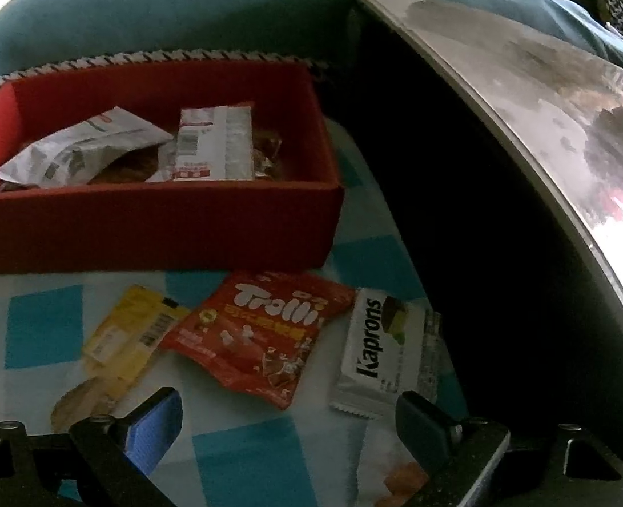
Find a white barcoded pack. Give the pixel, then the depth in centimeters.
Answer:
[216,144], 30.1 centimeters

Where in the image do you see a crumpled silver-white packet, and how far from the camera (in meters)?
(87, 150), 0.266 meters

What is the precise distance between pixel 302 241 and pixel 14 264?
19.2cm

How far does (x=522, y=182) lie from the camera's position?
0.522 feet

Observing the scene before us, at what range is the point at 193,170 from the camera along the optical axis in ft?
0.931

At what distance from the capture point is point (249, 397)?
0.721ft

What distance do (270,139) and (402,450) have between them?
0.256 meters

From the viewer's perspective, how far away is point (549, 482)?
5.9 cm

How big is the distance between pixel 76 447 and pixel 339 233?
25.0 cm

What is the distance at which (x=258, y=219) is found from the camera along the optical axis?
0.787 feet

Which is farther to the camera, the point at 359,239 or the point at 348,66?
the point at 348,66

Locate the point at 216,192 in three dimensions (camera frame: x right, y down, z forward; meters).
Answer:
(-0.050, -0.033, 0.221)

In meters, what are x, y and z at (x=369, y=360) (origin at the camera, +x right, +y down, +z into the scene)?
(0.031, 0.058, 0.224)

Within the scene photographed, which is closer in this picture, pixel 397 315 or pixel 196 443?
pixel 196 443

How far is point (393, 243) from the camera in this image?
309 millimetres

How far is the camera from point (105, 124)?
0.316m

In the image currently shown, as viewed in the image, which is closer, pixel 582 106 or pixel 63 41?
pixel 582 106

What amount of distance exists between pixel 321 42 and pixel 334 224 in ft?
0.699

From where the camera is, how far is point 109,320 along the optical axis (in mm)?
227
